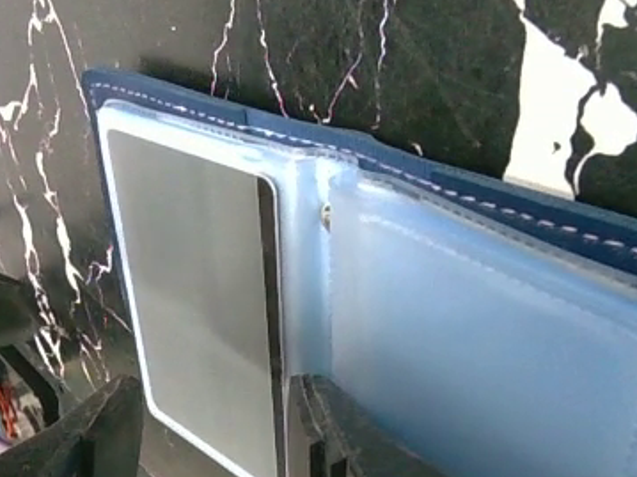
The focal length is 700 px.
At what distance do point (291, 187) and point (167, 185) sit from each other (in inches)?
1.50

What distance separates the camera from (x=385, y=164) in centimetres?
11.8

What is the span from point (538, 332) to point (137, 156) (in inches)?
3.92

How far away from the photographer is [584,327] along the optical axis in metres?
0.087

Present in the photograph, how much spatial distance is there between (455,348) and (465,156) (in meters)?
0.029

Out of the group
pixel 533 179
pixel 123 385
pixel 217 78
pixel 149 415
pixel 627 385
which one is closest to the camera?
pixel 627 385

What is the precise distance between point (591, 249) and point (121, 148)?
0.106m

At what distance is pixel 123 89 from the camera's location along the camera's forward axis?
0.160 meters

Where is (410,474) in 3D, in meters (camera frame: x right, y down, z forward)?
(0.012, 0.030, 0.087)

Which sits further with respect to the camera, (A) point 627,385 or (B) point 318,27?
(B) point 318,27

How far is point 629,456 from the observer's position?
0.087 m

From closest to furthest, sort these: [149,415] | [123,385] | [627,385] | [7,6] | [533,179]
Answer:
[627,385], [533,179], [123,385], [7,6], [149,415]

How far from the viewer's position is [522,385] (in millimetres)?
97

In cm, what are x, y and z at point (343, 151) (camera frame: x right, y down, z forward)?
(0.4, -1.5, 12.3)

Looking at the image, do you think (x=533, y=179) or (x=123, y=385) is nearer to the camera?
(x=533, y=179)

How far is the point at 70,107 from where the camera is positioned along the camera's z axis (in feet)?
0.655

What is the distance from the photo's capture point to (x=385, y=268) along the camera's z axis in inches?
4.48

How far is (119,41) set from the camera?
0.169m

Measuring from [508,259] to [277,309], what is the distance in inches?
2.33

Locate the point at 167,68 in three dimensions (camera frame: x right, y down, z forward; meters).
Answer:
(-0.034, -0.038, 0.158)

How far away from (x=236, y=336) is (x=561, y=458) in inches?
3.18

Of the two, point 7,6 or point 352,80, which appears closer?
point 352,80

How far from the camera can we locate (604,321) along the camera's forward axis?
0.085 m
